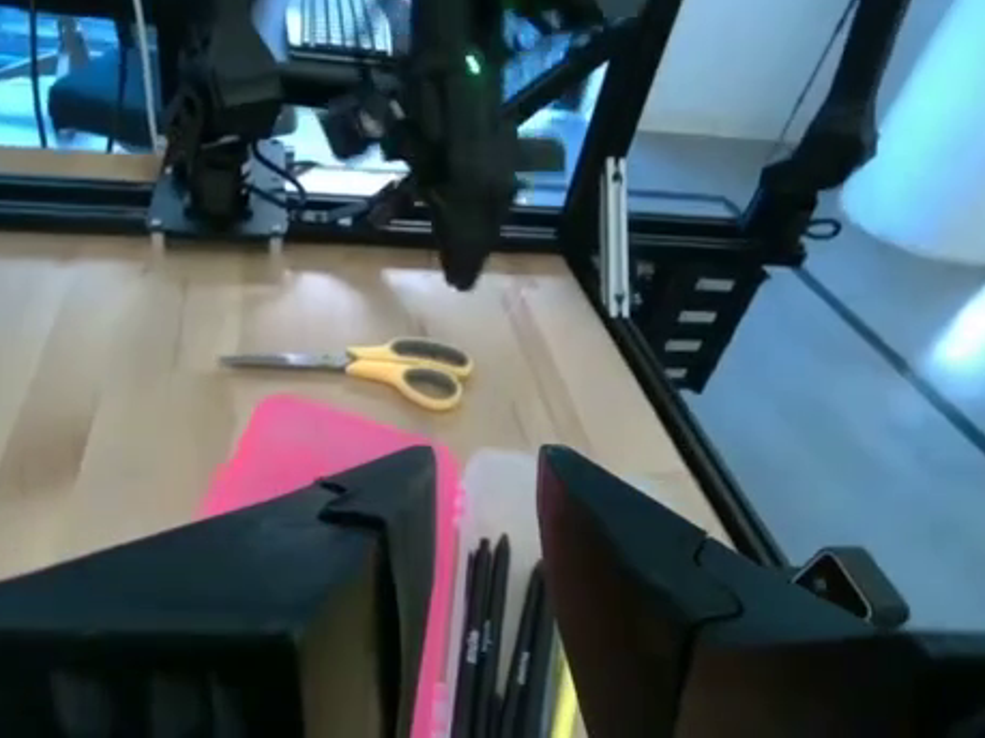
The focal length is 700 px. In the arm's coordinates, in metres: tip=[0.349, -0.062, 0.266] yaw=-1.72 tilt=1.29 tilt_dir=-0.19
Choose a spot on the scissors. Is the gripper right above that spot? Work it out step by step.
Scissors: at (365, 367)
Spot straight below the gripper: below the picture
Gap right in the picture: about -0.001 m
Gap up in the picture: about 0.353 m
Picture right, in the arm's axes = (cos(yaw), sin(yaw)) = (cos(-1.72), sin(-1.72)) = (-0.149, -0.989)
Picture up, in the arm's axes = (-sin(yaw), cos(yaw)) = (0.989, -0.149)
Move = gap right * picture right + gap up * picture up = -0.001 * (-0.149, -0.989) + 0.353 * (0.989, -0.149) = (0.349, -0.052) m
New position = tip + move = (0.349, -0.062) + (0.349, -0.052) = (0.698, -0.114) m
Distance to move = sqrt(0.349^2 + (-0.052)^2) = 0.353 m
Lined up (within 0.02 m)? 0.353 >= 0.02, so no
